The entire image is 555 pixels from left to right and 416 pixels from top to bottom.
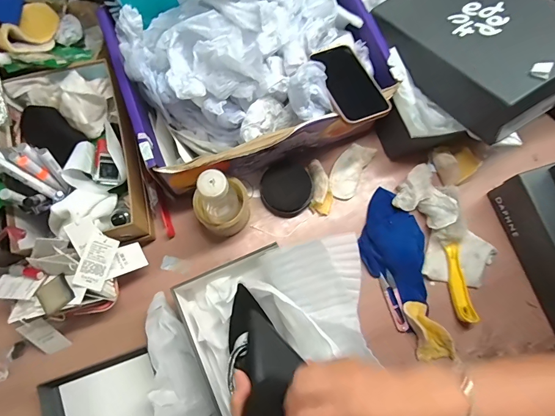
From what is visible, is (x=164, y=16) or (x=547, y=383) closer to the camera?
(x=547, y=383)

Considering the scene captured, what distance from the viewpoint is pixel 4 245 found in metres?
0.506

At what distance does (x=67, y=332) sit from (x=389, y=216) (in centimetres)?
58.2

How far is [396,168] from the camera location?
26.79 inches

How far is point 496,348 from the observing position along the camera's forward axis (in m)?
0.593

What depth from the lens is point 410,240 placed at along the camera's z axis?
630 millimetres

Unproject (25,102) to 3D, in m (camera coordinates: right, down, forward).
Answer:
(-0.442, -0.183, 0.619)

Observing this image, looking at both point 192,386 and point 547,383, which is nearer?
point 547,383

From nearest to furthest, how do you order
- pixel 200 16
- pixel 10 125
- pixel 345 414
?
pixel 345 414
pixel 200 16
pixel 10 125

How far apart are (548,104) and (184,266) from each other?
2.049ft

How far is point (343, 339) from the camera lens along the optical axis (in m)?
0.466

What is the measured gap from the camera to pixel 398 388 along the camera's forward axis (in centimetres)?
30.5

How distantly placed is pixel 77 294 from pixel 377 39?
0.588 metres

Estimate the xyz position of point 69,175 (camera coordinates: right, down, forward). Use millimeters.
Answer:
(-329, -50, 556)

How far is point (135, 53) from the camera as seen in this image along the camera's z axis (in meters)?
0.503

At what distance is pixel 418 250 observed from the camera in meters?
0.630

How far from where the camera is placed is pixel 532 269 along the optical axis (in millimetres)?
618

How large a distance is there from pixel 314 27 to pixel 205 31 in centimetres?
17.2

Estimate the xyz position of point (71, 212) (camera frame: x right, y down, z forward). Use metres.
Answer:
(-0.301, 0.007, 0.510)

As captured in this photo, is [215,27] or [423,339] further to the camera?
[423,339]

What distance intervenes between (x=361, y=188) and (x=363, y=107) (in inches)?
6.98

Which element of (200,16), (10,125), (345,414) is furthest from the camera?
(10,125)

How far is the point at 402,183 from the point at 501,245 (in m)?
0.199
